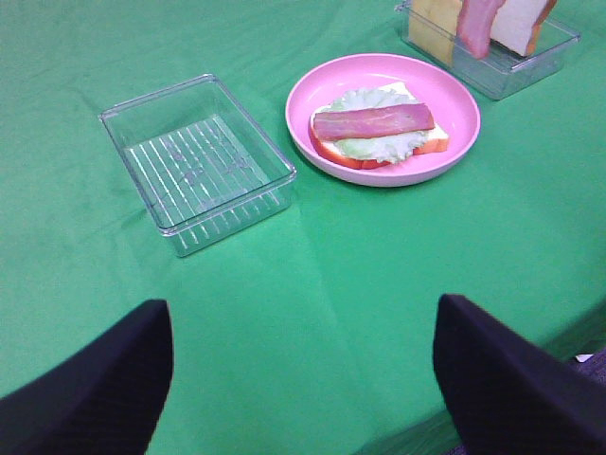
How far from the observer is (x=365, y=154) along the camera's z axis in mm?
481

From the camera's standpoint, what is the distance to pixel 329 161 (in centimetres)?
49.6

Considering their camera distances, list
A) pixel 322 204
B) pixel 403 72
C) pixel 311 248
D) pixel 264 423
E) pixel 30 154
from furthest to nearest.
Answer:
pixel 403 72, pixel 30 154, pixel 322 204, pixel 311 248, pixel 264 423

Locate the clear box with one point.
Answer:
(520,71)

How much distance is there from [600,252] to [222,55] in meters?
0.508

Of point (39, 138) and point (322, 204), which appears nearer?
point (322, 204)

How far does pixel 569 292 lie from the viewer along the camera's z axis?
15.84 inches

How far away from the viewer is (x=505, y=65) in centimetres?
54.6

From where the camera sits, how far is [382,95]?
537mm

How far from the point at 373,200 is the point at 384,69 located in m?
0.200

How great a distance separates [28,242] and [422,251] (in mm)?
371

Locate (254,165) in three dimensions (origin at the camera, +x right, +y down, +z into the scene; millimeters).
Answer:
(-51, -45, 505)

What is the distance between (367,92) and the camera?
54.4cm

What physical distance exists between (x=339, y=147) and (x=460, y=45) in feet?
0.733

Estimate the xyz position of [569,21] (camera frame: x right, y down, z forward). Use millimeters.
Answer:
(392, -271, 688)

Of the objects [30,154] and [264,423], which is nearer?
[264,423]

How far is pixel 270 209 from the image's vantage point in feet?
1.496

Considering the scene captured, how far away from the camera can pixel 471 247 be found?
1.423ft
